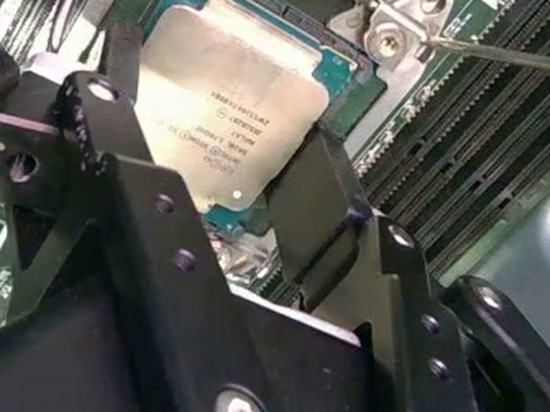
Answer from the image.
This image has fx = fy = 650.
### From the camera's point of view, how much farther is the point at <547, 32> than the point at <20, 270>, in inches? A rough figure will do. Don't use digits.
Two inches.

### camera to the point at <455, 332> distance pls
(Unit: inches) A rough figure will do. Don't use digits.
Four inches.

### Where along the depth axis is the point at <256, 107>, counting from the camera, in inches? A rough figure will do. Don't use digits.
Six inches.

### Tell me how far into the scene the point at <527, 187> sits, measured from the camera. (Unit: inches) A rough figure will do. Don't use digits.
Seven inches.

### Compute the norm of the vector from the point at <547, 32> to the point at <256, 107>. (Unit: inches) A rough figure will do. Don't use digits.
Three inches.

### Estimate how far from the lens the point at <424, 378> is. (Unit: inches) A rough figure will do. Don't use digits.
Three inches.

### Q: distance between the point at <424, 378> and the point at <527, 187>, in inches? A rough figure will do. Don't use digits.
Four inches.

